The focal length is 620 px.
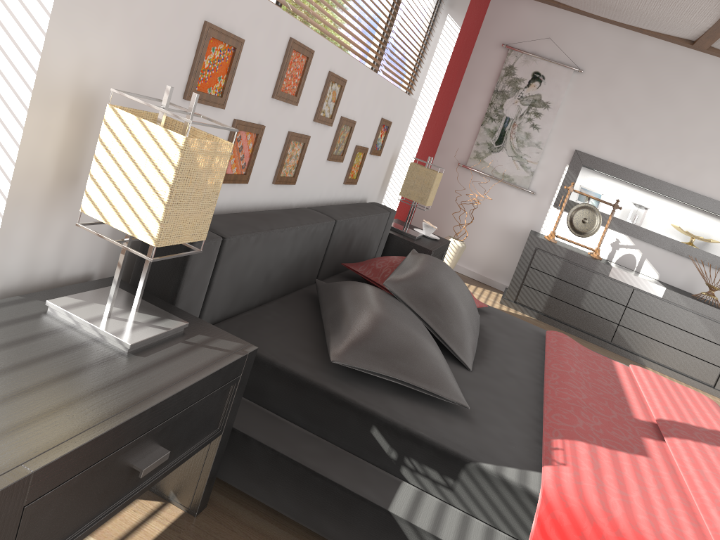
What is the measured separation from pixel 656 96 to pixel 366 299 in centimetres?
415

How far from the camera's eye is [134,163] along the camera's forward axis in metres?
1.13

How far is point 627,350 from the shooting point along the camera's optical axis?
4.82m

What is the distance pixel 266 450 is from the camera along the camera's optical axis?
1.51 meters

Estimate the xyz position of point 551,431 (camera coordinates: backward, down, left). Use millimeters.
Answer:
(-1834, 475, -564)

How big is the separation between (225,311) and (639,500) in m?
1.23

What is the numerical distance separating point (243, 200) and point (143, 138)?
99 centimetres

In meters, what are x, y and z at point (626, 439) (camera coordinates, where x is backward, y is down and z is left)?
(-1.99, 0.54, -0.85)

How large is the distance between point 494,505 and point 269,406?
628mm

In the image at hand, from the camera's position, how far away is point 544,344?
2.92 m

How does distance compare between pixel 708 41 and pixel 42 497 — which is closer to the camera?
pixel 42 497

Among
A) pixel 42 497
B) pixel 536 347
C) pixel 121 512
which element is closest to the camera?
pixel 42 497

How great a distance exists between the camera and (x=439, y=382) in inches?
70.3

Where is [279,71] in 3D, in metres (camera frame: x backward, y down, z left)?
(-1.98, -0.63, 0.26)

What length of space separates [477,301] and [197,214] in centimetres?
204

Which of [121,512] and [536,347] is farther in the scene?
[536,347]

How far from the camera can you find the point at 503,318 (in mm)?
3117

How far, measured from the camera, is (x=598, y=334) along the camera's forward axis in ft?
15.9

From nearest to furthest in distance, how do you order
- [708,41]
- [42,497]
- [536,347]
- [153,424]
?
[42,497]
[153,424]
[536,347]
[708,41]

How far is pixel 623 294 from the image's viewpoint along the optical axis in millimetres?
4765

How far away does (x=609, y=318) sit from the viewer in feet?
15.8

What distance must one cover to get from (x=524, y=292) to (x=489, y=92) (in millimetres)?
1780

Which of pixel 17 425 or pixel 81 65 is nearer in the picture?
pixel 17 425
